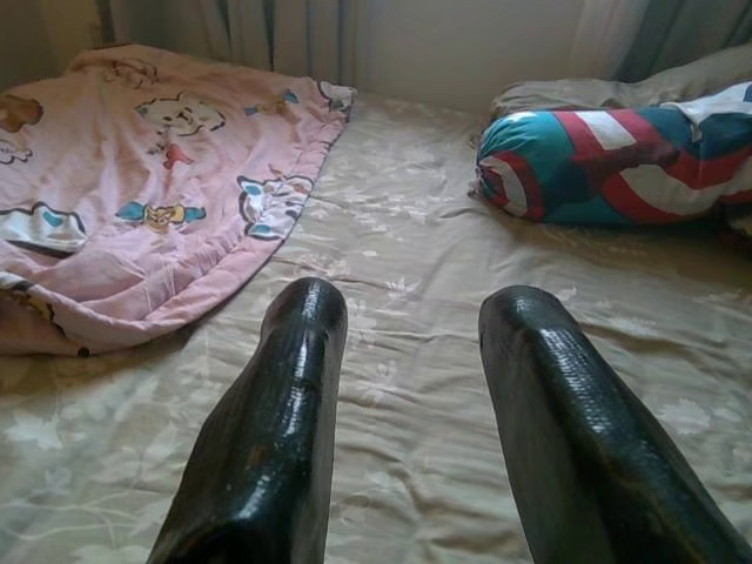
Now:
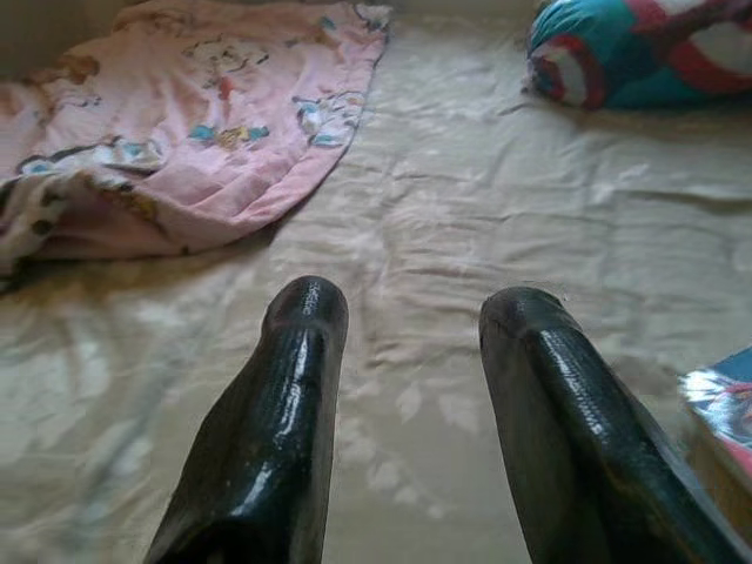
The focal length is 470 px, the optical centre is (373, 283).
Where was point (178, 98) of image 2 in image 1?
[118, 161]
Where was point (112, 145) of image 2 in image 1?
[30, 212]
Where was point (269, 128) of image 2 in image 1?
[207, 210]
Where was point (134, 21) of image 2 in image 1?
[94, 65]
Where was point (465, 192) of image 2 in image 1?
[395, 304]
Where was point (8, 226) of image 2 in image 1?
out of view
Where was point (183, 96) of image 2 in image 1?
[124, 161]
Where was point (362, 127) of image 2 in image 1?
[305, 216]
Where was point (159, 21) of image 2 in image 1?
[119, 69]
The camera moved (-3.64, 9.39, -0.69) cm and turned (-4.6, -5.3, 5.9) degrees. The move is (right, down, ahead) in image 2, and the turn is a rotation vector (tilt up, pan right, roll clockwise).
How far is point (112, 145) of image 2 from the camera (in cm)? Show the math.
Same point in image 1: (30, 212)
Lens distortion: small
Without the rotation = (30, 212) rotated by (4.6, 5.3, -5.9) degrees = (82, 210)
Shift in y = 210 - 145 = 65 px
Pixels from centre = 210 - 283 = -73 px
Depth = (focal length × move down - pixels from centre × move ahead) / shift = (470 × 9.39 - (-73) × (-0.69)) / 65 = (4413.3 - 50.37) / 65 = 4362.93 / 65 = 67.1 cm
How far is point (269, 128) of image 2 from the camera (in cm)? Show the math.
Same point in image 1: (207, 210)
Lens distortion: small
Without the rotation = (207, 210) rotated by (4.6, 5.3, -5.9) degrees = (244, 189)
Shift in y = 189 - 128 = 61 px
Pixels from centre = 189 - 283 = -94 px
Depth = (focal length × move down - pixels from centre × move ahead) / shift = (470 × 9.39 - (-94) × (-0.69)) / 61 = (4413.3 - 64.86) / 61 = 4348.44 / 61 = 71.3 cm
